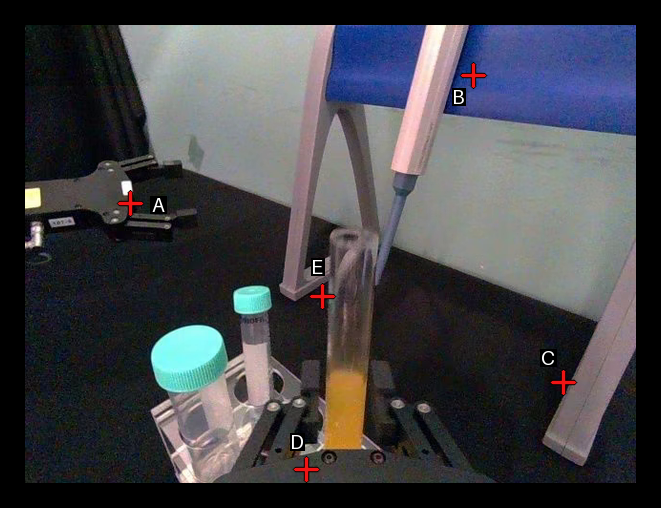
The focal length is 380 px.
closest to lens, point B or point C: point B
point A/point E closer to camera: point A
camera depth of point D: 9.5 cm
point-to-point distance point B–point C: 25.3 cm
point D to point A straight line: 31.2 cm
